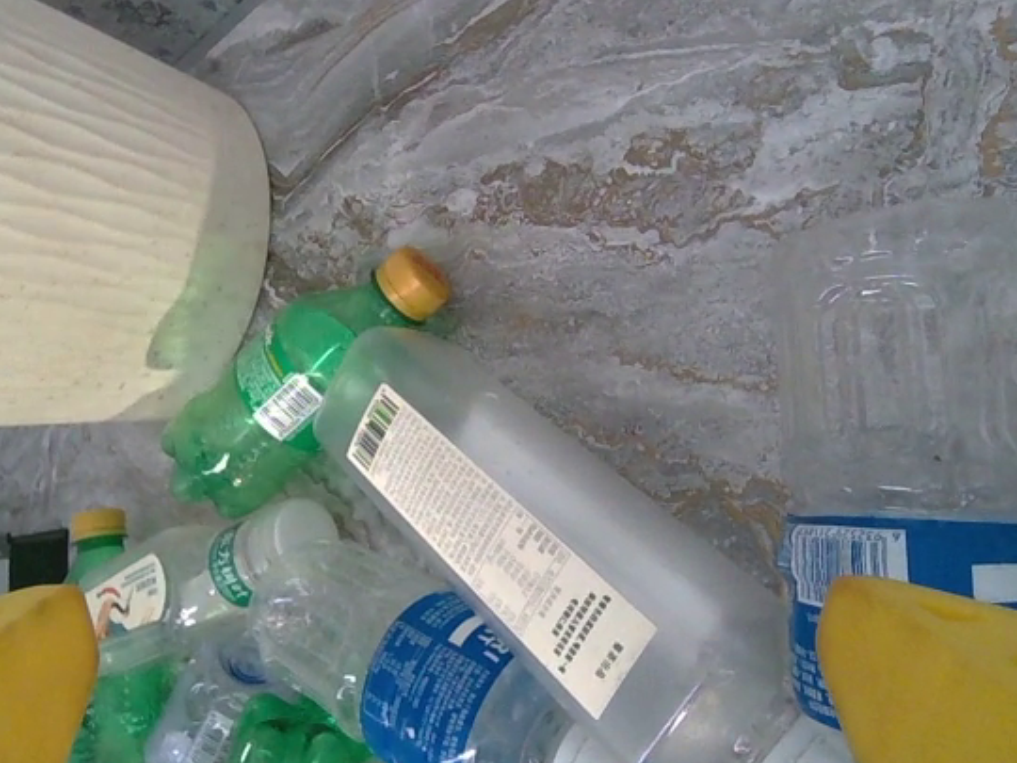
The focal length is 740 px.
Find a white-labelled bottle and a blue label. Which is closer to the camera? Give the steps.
White-labelled bottle: pixel (646, 632), depth ≈ 19.3 cm
Blue label: pixel (437, 664), depth ≈ 23.6 cm
Compare the depths: 19.3 < 23.6
Closer: white-labelled bottle
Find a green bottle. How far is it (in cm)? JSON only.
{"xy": [242, 438], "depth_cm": 32.6}
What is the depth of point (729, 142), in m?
0.251
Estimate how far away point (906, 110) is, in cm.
21.7
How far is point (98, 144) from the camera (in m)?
0.340
